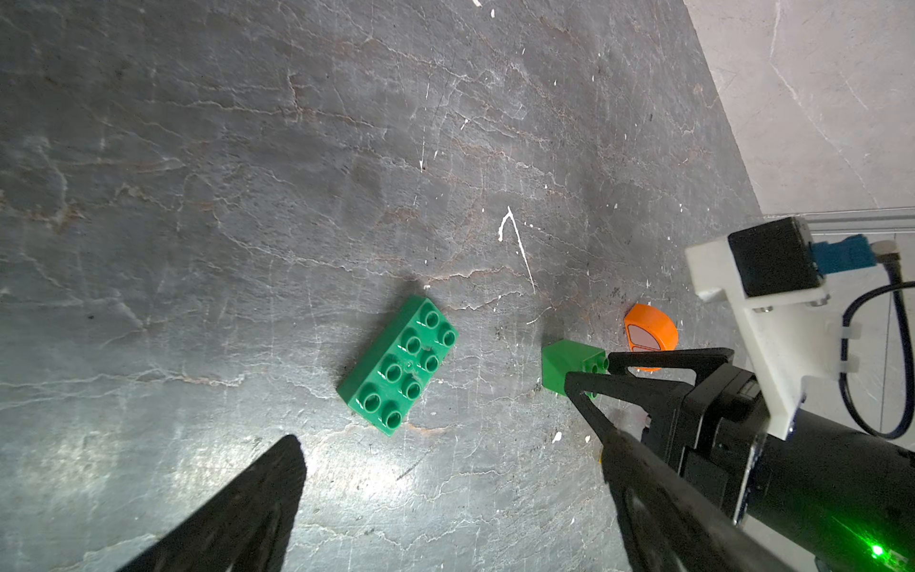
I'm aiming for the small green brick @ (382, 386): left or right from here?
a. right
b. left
b. left
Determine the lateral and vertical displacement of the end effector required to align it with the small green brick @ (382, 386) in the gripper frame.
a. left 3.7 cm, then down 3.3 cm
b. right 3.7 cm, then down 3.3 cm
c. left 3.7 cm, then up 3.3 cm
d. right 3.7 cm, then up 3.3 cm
a. left 3.7 cm, then down 3.3 cm
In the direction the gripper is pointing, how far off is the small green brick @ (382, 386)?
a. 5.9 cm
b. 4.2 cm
a. 5.9 cm
